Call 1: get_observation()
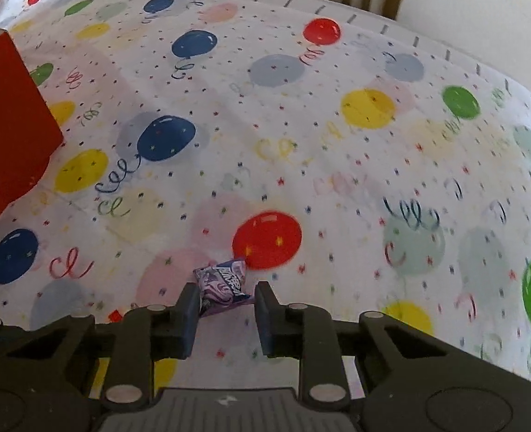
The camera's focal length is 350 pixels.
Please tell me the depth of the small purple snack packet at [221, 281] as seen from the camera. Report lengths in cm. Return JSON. {"value_cm": 14.6}
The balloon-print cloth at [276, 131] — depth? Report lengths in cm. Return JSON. {"value_cm": 23.9}
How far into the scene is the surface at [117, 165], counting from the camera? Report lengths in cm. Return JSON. {"value_cm": 22.3}
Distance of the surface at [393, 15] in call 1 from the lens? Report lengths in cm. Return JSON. {"value_cm": 73.2}
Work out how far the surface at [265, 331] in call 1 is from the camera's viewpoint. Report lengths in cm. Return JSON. {"value_cm": 9.8}
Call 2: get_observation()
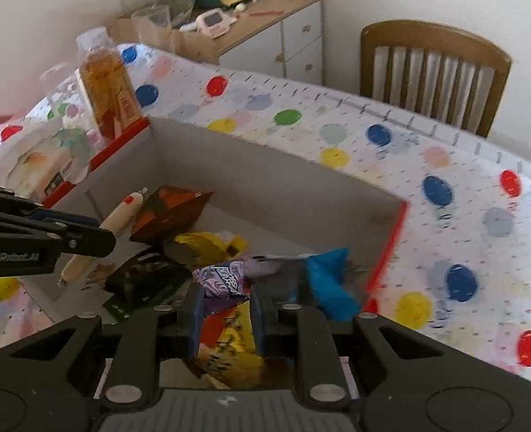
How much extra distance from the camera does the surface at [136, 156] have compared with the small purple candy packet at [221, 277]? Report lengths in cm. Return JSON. {"value_cm": 20.0}
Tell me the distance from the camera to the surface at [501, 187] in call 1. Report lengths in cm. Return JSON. {"value_cm": 21.9}
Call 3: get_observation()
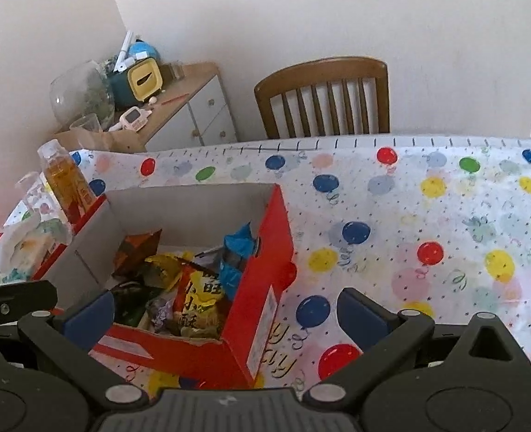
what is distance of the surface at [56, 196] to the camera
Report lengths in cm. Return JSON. {"value_cm": 55.1}
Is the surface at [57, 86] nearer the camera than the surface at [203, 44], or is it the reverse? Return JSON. {"value": "surface at [57, 86]"}
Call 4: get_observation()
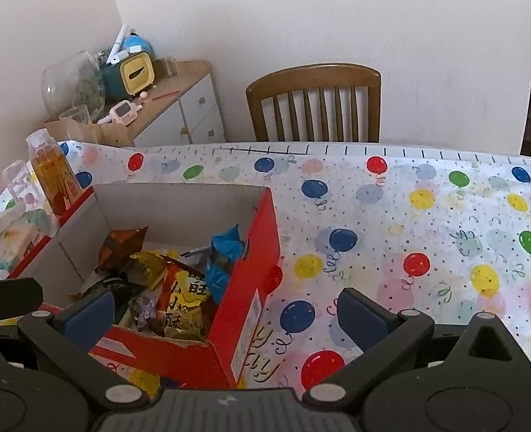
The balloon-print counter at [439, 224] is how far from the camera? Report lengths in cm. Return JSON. {"value_cm": 45.4}
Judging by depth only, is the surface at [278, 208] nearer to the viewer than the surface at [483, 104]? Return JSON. {"value": true}
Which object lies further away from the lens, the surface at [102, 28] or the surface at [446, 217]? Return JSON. {"value": "surface at [102, 28]"}
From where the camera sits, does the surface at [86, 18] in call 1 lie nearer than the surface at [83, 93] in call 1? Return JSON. {"value": false}
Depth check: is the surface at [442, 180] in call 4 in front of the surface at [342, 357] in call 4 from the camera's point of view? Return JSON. {"value": false}
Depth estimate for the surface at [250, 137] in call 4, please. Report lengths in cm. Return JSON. {"value_cm": 139.1}
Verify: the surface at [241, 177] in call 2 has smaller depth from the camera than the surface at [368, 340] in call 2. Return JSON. {"value": false}
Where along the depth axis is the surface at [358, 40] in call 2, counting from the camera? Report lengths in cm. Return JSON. {"value_cm": 102.3}
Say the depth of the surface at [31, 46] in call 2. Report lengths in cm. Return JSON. {"value_cm": 57.1}
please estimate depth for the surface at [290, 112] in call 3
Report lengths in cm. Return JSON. {"value_cm": 111.1}
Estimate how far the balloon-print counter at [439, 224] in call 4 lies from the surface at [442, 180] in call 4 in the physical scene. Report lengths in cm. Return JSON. {"value_cm": 11.4}
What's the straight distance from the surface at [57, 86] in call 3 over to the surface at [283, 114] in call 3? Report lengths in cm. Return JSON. {"value_cm": 71.1}
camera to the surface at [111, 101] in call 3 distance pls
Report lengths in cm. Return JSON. {"value_cm": 98.1}
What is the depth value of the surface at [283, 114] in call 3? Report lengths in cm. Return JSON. {"value_cm": 111.3}
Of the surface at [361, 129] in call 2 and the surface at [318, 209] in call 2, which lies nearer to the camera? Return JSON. {"value": "surface at [318, 209] in call 2"}
